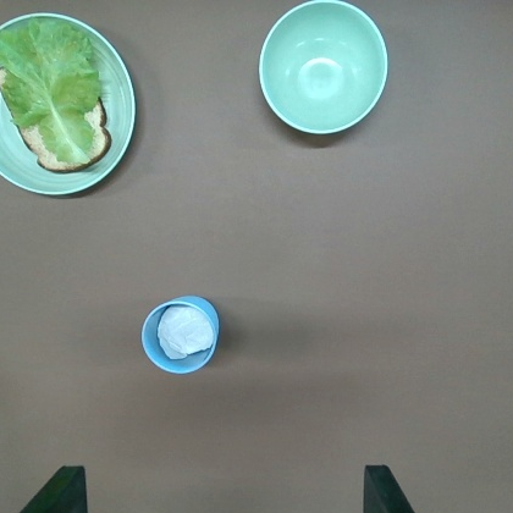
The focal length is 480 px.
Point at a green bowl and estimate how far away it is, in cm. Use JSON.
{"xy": [324, 61], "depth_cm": 54.0}
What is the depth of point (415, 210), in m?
0.573
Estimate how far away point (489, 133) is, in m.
0.555
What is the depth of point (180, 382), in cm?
61.9
